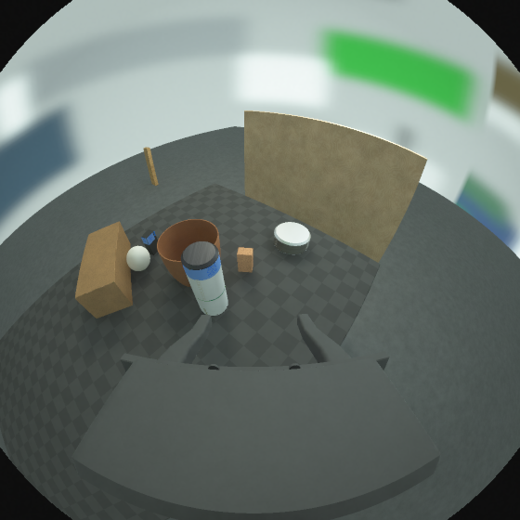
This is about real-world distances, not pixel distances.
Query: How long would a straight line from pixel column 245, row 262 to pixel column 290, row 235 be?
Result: 5 in
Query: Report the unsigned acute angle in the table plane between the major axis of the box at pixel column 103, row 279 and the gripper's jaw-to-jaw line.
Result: 64°
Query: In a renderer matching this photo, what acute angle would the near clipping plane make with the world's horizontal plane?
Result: 43°
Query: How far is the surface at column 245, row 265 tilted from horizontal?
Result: 90°
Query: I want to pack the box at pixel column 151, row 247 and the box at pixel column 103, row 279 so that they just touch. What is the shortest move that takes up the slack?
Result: 2 in
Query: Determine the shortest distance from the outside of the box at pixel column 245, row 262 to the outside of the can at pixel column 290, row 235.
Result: 3 in
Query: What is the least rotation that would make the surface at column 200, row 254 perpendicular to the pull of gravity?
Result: 0°
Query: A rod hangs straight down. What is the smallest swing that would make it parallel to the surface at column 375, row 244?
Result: 0°
